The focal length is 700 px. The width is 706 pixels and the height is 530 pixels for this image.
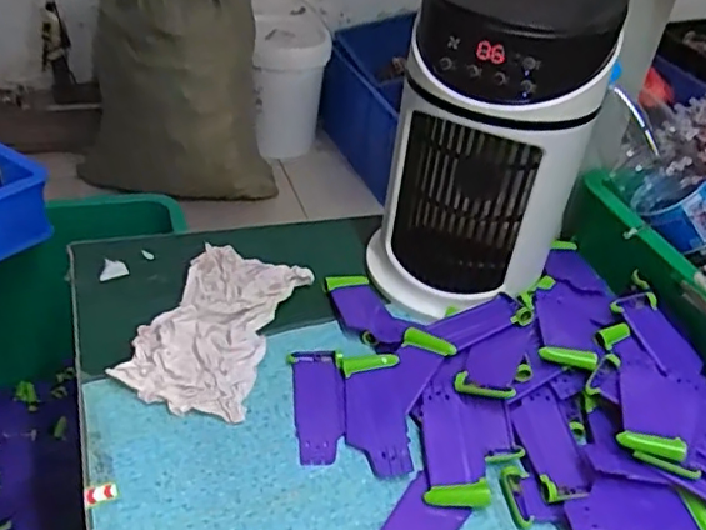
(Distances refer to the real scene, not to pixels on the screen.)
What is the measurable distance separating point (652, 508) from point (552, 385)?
98 millimetres

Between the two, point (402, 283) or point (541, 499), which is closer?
point (541, 499)

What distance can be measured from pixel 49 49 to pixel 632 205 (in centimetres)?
195.9

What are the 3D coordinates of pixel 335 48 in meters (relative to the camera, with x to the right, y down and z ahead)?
(-0.050, -0.622, 2.038)

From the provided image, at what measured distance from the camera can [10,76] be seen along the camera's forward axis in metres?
2.17

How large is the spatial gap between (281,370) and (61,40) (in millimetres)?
1919

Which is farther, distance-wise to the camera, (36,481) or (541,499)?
(36,481)

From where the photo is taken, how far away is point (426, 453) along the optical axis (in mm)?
428

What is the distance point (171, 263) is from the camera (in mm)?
557

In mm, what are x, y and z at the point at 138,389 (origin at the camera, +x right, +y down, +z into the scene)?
(-138, 80, 448)

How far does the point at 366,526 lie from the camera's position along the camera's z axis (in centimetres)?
39.3

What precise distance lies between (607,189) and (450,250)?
0.501ft

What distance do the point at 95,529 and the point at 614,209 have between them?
44.8 cm

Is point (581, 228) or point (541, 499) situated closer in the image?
point (541, 499)

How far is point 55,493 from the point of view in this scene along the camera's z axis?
80.7 cm

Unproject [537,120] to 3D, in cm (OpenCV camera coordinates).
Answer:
(11.6, -9.0, 44.5)

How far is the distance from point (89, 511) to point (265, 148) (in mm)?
2005

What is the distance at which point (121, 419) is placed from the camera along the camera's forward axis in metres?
0.43

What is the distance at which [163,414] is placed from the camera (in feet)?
1.44

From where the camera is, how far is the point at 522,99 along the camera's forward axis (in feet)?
1.43

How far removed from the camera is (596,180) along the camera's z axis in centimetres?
57.6

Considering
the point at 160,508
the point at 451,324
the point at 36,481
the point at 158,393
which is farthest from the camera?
the point at 36,481

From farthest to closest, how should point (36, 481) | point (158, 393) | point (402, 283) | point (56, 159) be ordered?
point (56, 159), point (36, 481), point (402, 283), point (158, 393)
